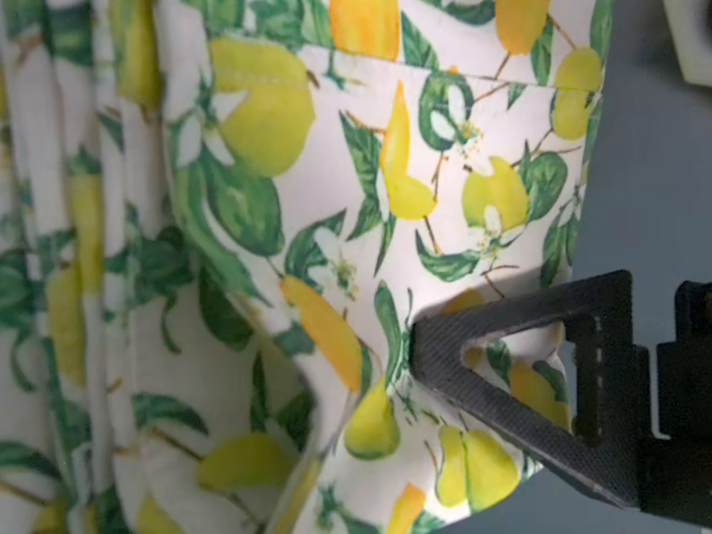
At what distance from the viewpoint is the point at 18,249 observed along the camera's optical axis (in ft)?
0.266

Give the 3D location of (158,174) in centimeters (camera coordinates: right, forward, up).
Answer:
(-3.3, 9.1, 1.4)

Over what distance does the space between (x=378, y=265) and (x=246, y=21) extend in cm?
6.0

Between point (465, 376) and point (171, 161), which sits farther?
point (465, 376)

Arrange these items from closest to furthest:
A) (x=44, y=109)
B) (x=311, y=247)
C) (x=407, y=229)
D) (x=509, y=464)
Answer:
1. (x=44, y=109)
2. (x=311, y=247)
3. (x=407, y=229)
4. (x=509, y=464)

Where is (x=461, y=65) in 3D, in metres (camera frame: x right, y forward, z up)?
(0.028, 0.145, 0.050)

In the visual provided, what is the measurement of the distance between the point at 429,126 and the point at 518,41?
0.043 m

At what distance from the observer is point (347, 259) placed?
12.2cm

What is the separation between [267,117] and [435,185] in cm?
5.8

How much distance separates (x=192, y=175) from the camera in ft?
0.297

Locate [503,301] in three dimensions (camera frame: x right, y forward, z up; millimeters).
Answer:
(44, 165, -10)

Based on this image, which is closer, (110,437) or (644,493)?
(110,437)

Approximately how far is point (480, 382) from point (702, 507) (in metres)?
0.069

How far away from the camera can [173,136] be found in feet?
0.287

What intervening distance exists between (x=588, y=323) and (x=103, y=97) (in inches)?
6.04

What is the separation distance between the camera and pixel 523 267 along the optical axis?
0.575ft

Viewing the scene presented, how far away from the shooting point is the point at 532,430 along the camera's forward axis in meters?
0.159

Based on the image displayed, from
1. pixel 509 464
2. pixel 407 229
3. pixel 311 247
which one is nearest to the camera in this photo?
pixel 311 247

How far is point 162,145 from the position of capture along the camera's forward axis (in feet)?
0.293

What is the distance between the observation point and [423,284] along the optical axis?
148 millimetres

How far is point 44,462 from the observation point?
87 mm

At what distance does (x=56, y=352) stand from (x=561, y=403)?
0.156m

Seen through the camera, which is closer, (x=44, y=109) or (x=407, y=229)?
(x=44, y=109)
